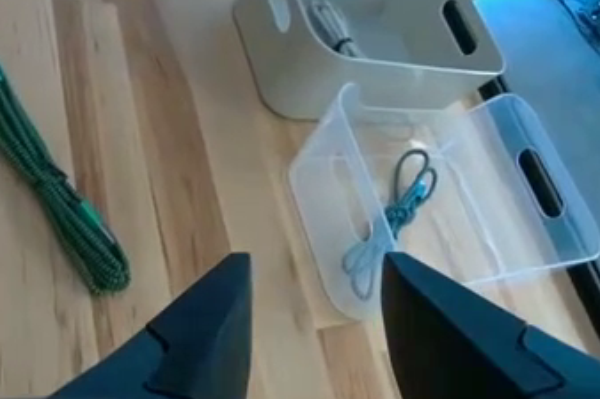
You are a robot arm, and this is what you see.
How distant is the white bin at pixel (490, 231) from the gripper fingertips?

410 mm

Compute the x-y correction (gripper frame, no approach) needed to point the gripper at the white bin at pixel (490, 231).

right by 173 mm, down by 154 mm

